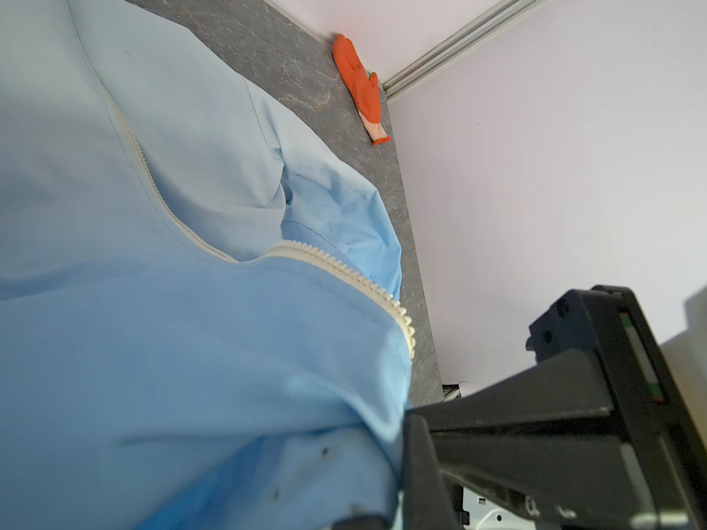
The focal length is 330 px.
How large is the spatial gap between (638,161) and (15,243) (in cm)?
81.6

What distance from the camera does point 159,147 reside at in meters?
0.322

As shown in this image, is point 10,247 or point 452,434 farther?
point 10,247

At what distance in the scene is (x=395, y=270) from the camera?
577 mm

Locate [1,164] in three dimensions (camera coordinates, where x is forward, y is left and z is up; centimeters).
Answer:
(24.0, 23.1, 6.3)

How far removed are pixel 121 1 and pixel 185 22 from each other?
146 millimetres

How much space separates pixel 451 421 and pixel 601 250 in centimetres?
65.4

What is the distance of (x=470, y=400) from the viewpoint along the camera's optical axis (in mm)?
109

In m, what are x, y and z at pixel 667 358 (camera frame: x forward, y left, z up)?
(0.103, -0.108, -0.030)

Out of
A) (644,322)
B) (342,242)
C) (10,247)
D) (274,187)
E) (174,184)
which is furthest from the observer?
(342,242)

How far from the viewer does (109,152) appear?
286 mm

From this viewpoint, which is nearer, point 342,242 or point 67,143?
point 67,143

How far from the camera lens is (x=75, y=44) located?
0.904 feet

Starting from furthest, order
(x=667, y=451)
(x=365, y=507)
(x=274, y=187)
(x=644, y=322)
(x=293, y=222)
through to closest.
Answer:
(x=293, y=222) > (x=274, y=187) > (x=644, y=322) > (x=667, y=451) > (x=365, y=507)

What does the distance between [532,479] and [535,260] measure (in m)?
0.658

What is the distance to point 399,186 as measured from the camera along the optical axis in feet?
2.466

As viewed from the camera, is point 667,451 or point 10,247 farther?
point 10,247

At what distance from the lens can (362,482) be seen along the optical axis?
2.78 inches

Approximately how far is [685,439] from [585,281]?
0.623 meters

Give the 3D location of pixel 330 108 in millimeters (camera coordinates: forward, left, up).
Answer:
(619, 41, 278)

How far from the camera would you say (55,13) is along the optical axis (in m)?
0.265

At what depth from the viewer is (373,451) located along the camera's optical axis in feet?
0.267
